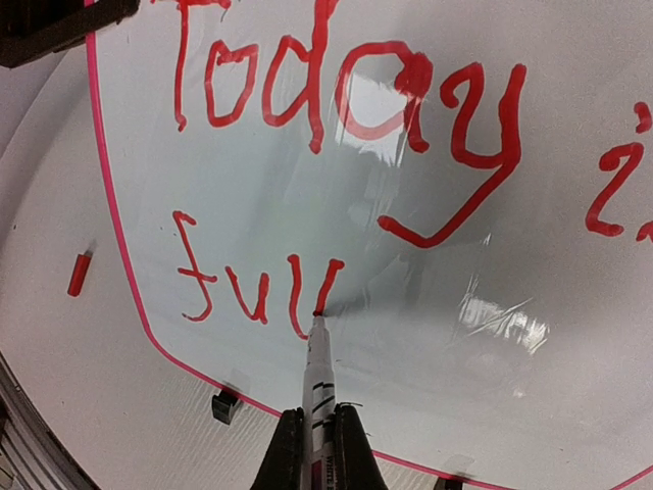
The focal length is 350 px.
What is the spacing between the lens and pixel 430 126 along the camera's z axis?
87mm

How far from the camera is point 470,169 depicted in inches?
3.48

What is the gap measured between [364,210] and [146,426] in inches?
10.52

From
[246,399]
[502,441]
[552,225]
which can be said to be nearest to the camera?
[552,225]

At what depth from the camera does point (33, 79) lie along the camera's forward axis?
349 mm

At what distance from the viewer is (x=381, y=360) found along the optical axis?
0.14 m

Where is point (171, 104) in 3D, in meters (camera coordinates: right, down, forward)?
(-0.054, -0.052, 0.113)

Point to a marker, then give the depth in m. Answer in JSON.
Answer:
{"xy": [317, 373], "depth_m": 0.107}

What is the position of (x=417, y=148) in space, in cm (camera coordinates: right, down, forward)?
(2.7, -2.7, 9.1)

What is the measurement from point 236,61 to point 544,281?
119 mm

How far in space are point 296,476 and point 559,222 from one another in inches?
3.79

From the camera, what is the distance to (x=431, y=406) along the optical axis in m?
0.15

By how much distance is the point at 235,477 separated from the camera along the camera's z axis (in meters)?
0.23

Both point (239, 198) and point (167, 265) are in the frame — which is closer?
point (239, 198)

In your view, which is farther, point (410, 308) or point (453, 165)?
point (410, 308)

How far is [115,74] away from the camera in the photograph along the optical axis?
11.4 centimetres

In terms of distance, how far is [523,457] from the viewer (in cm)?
15.0

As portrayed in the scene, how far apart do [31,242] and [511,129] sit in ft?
1.46
